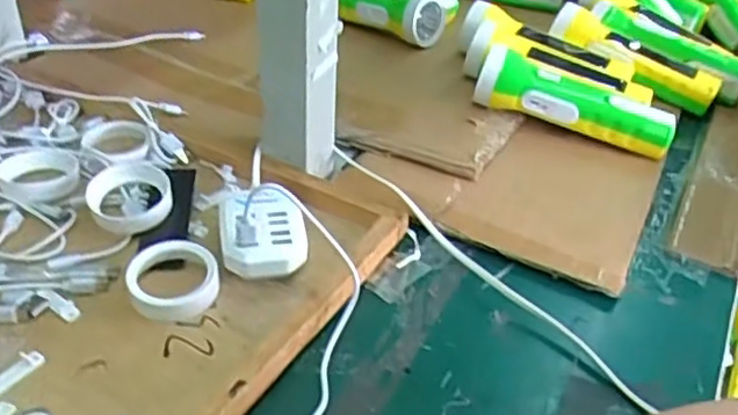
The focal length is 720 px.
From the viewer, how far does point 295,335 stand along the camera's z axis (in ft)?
1.293

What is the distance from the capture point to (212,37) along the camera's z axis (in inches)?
28.96

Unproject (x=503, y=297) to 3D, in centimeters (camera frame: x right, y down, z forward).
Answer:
(8.6, 5.8, 46.3)

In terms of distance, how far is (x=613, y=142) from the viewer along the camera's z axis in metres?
0.611

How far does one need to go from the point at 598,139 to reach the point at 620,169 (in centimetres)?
3.7

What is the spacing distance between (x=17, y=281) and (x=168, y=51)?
1.157ft

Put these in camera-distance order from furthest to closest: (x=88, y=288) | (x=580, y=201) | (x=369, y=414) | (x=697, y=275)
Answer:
(x=580, y=201), (x=697, y=275), (x=88, y=288), (x=369, y=414)

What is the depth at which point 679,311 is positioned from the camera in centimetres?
47.5

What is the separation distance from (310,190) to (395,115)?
0.487 feet

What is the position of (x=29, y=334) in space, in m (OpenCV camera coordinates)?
(-0.190, 0.071, 0.402)

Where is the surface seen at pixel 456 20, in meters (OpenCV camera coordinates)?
(0.096, -0.206, 0.790)

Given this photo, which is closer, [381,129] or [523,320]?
[523,320]

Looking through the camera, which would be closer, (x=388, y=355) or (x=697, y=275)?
(x=388, y=355)

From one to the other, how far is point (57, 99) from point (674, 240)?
49.7 centimetres

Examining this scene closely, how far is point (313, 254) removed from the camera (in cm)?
47.4

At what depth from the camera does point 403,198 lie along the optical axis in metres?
0.514

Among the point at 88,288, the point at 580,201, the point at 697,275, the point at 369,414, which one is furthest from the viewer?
the point at 580,201

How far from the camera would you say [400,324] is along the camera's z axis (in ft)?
1.451

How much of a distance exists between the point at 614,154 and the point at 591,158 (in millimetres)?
22

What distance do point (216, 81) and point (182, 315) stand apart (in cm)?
31.3

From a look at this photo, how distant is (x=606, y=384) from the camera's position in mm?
418

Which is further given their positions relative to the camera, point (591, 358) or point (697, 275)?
point (697, 275)

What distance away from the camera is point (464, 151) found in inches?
22.47
